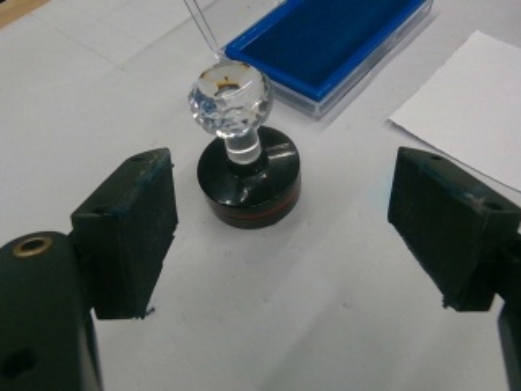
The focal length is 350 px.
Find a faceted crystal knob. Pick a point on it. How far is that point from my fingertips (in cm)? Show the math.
Where the fingertips would meet: pixel (281, 180), depth ~ 10.8 cm
Faceted crystal knob: pixel (230, 96), depth ~ 13.5 cm
Forward = object depth - fingertip depth = 13.5 - 10.8 = 2.7 cm
Right of the fingertips ~ -1.8 cm
Down from the fingertips ~ -3.3 cm
Distance = sqrt(forward**2 + right**2 + down**2) = sqrt(2.7**2 + (-1.8)**2 + (-3.3)**2) = 4.6 cm
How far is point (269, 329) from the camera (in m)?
0.16
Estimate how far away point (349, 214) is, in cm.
18.2
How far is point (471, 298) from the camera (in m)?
0.08
